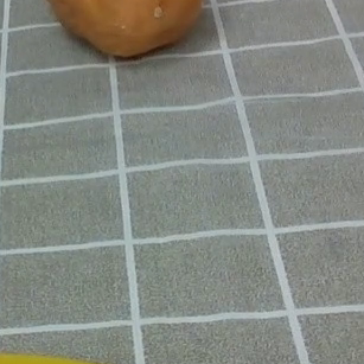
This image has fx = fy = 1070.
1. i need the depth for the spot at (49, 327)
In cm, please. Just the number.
33.8
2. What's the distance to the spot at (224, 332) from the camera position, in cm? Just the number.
33.4
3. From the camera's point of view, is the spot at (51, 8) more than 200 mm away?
Yep
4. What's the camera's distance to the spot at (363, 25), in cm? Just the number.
47.6
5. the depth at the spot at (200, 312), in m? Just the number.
0.342
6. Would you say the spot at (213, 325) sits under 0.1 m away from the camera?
Nope
